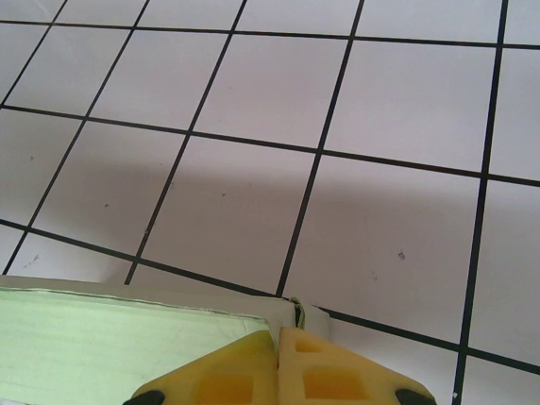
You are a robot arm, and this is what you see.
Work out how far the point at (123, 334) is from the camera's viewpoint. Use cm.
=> 11 cm.
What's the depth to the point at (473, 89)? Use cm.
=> 24 cm.
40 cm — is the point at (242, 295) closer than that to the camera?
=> Yes.
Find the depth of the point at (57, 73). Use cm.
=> 34 cm.
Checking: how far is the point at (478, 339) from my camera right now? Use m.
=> 0.19 m.
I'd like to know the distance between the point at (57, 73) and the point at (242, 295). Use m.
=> 0.28 m.
